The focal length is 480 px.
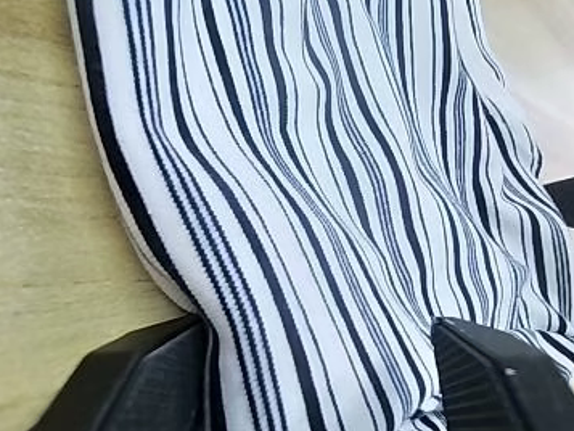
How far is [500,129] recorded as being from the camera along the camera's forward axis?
21.1cm

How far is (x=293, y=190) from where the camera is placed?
11.2 cm

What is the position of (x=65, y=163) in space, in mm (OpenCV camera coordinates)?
(-38, -8, 92)

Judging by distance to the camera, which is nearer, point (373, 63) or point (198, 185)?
point (198, 185)

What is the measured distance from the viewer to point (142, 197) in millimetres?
91

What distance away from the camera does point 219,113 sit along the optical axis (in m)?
0.11

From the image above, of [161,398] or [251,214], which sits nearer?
[161,398]

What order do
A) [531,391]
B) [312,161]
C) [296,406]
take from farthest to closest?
1. [312,161]
2. [296,406]
3. [531,391]

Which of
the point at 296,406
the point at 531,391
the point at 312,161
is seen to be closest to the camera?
the point at 531,391

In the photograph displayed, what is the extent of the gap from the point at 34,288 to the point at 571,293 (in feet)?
0.68

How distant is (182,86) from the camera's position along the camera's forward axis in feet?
0.34

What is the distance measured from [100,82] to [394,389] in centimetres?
8.9

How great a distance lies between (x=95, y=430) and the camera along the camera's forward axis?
0.06m

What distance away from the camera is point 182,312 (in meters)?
0.09

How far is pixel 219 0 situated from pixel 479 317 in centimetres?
11.8

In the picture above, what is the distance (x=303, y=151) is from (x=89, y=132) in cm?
4.8

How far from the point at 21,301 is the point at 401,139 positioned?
0.367 ft

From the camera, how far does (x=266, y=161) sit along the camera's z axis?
4.33 inches

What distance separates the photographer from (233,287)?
9.1 centimetres

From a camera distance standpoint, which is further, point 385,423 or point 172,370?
point 385,423

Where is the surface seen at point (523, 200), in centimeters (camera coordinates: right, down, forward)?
(10.2, -0.7, 20.7)

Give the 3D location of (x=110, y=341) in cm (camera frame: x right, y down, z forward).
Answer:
(-3.0, 2.2, 8.5)

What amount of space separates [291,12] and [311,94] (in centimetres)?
2.4
